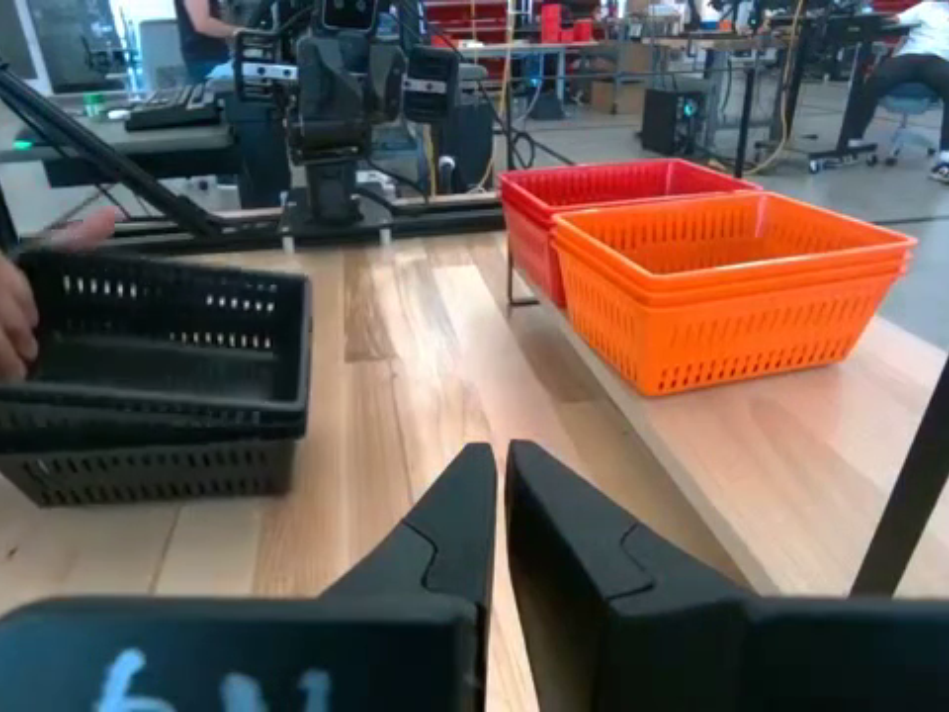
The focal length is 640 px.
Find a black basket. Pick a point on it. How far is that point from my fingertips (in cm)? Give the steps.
Where the fingertips would meet: at (499, 467), depth ~ 10.9 cm
Black basket: at (121, 475), depth ~ 32.8 cm
Ahead = object depth - fingertip depth = 32.8 - 10.9 = 21.9 cm
Right of the fingertips ~ -17.4 cm
Down from the fingertips ~ 4.2 cm
Straight-line distance = sqrt(ahead**2 + right**2 + down**2) = sqrt(21.9**2 + (-17.4)**2 + 4.2**2) = 28.3 cm
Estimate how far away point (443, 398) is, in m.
0.450
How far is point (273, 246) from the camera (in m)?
0.775
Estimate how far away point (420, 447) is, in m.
0.397
